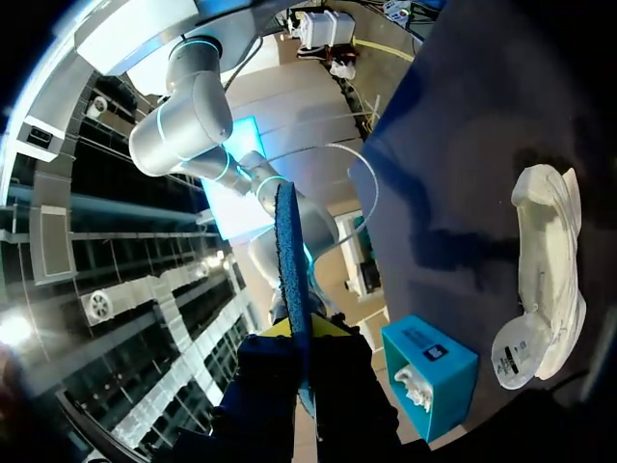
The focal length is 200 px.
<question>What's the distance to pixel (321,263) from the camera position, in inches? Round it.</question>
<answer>Around 94 in</answer>
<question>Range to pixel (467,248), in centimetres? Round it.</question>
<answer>Around 32 cm</answer>
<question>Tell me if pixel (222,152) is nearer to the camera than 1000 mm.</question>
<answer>Yes</answer>
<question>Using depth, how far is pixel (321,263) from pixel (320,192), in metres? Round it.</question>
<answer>Around 0.83 m</answer>
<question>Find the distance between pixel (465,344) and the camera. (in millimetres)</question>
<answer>Around 335 mm</answer>
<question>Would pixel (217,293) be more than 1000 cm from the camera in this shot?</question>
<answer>No</answer>
